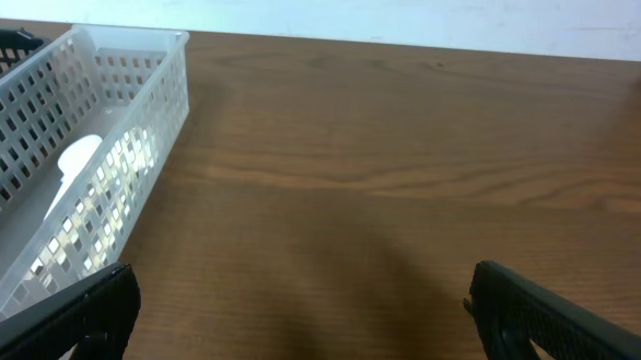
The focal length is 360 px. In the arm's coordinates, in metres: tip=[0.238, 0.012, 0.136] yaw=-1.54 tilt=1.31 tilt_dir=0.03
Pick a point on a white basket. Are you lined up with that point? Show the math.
White basket: at (100, 85)
Going straight down, the gripper lands: below the image
Gap right in the image ≈ -0.221 m
Gap up in the image ≈ 0.304 m
Image right, in the arm's axes = (cos(yaw), sin(yaw)) = (cos(-1.54), sin(-1.54)) = (0.031, -1.000)
Image up, in the arm's axes = (-sin(yaw), cos(yaw)) = (1.000, 0.031)
Move = gap right × image right + gap up × image up = -0.221 × (0.031, -1.000) + 0.304 × (1.000, 0.031) = (0.297, 0.230) m
Goal = tip + move = (0.238, 0.012) + (0.297, 0.230) = (0.535, 0.242) m
Distance to move = √(0.297² + 0.230²) = 0.376 m
Lined up (within 0.02 m)? 0.376 ≥ 0.02, so no
